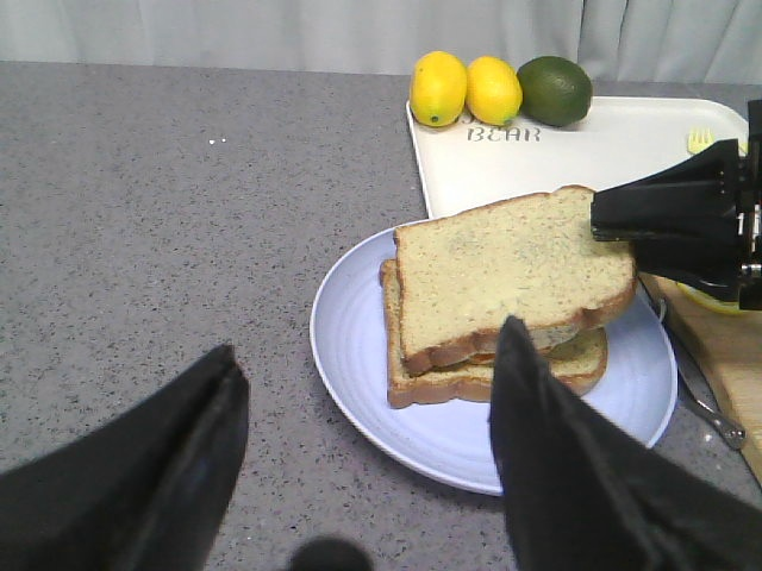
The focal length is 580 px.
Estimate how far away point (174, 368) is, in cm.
37.1
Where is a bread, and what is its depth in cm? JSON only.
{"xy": [522, 256], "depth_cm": 35.4}
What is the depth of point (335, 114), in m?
0.65
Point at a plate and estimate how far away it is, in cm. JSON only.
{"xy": [441, 440], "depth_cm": 33.6}
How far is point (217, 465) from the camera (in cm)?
9.6
